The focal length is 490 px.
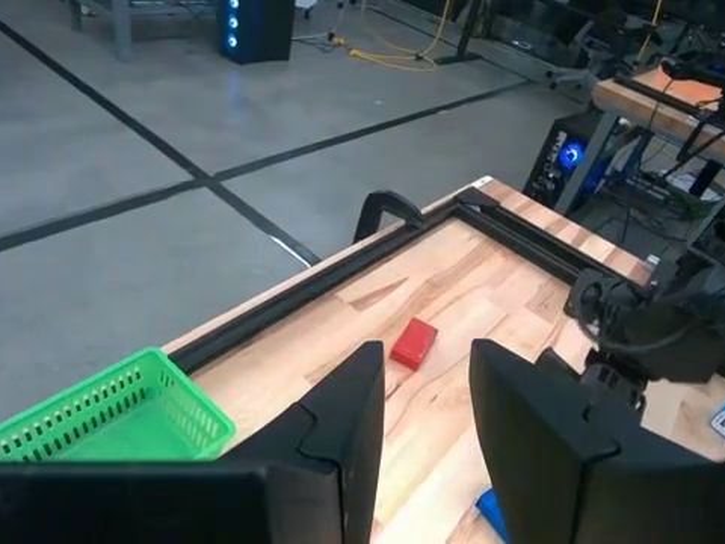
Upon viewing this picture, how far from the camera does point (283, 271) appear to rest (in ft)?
6.12

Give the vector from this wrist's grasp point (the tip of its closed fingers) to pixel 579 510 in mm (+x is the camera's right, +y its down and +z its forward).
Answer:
(11, 9, -51)

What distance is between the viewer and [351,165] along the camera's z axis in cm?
262.7

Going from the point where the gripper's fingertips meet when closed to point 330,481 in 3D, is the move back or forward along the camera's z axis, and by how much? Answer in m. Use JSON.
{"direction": "back", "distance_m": 0.058}

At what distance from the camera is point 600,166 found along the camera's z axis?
2.35 meters

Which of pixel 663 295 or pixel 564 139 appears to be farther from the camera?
pixel 564 139

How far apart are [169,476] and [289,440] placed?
2.9 centimetres

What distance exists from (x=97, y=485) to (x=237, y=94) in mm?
3303

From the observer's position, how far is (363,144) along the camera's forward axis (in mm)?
2856

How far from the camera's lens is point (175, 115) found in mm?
2678

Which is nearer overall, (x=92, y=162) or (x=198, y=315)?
(x=198, y=315)

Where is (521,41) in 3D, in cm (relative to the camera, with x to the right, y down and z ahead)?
(154.6, -223.3, 466.2)

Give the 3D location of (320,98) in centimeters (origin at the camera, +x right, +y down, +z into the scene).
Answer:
(-27.1, -114.2, 325.9)

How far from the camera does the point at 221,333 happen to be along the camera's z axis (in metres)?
0.50

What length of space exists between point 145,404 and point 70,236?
1630 millimetres

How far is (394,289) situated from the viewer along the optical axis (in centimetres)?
63.5

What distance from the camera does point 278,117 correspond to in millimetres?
2924

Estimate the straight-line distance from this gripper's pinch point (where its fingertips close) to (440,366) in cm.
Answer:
45.3

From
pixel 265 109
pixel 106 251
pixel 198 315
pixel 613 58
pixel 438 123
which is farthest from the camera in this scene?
pixel 613 58

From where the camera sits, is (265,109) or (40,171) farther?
(265,109)

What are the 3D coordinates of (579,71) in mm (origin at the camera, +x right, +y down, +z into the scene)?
(2015, -1861, 4438)

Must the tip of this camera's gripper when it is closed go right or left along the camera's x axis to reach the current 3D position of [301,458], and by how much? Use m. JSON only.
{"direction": "left", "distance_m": 0.023}

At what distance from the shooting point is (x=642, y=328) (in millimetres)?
346

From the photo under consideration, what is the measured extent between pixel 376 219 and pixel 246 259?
1226mm

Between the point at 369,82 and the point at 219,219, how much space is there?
2.17 meters

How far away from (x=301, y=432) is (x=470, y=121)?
369.2 cm

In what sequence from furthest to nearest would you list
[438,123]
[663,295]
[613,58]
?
[613,58] → [438,123] → [663,295]
